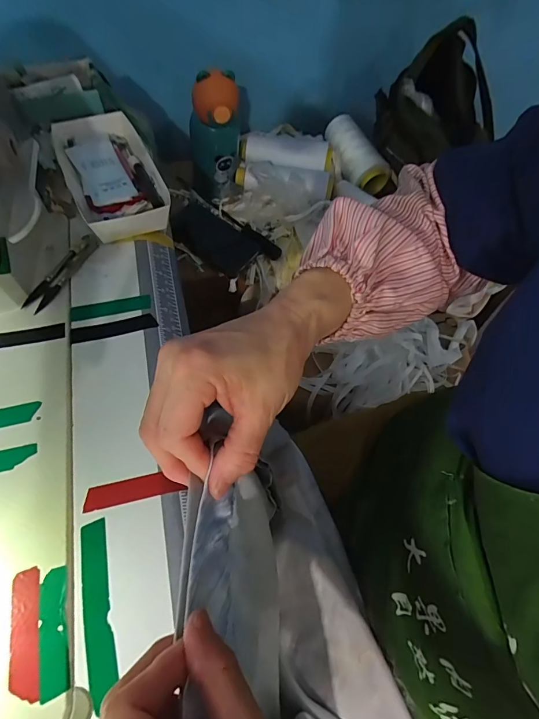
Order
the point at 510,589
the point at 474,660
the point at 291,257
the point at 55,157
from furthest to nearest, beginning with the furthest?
the point at 291,257 > the point at 55,157 > the point at 474,660 > the point at 510,589

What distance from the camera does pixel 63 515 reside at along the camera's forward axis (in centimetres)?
28.5

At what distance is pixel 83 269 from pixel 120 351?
113mm

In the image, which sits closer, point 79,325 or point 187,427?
point 187,427

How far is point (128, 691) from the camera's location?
15.0cm

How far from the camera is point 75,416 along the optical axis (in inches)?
12.68

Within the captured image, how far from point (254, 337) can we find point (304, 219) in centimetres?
53.8

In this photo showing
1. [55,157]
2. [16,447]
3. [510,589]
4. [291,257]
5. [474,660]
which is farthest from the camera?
[291,257]

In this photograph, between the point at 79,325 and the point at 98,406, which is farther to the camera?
the point at 79,325

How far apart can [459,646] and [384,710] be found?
0.160 metres

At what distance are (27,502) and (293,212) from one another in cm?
58.4

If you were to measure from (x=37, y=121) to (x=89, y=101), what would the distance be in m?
0.069

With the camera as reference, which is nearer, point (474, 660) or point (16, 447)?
point (474, 660)

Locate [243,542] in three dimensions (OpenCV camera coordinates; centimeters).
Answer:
(-1.6, 11.2, 23.6)

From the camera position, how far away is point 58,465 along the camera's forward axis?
30.3 cm

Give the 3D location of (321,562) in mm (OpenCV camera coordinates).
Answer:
(55, 212, 400)

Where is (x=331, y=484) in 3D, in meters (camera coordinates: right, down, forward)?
(0.077, 0.156, 0.476)

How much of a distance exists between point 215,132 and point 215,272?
0.219m

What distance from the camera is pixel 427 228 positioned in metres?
0.290

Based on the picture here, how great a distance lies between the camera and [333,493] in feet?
1.550

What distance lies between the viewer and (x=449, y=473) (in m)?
0.300

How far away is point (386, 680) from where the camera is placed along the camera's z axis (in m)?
0.356

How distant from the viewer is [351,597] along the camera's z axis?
1.269ft
